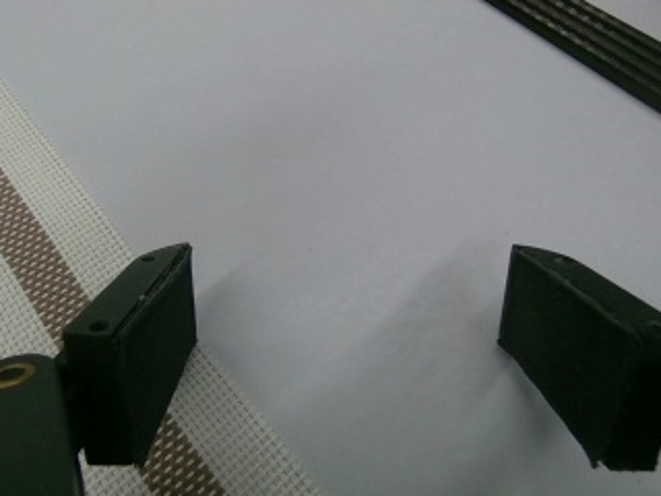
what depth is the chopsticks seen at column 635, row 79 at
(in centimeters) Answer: approximately 14.0 cm
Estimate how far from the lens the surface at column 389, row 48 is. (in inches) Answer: approximately 5.8 in
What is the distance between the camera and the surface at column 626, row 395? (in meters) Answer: approximately 0.064 m
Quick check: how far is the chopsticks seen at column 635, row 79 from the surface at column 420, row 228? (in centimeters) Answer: approximately 8.6 cm
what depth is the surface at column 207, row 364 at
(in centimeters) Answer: approximately 10.1 cm
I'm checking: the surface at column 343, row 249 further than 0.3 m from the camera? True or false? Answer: false
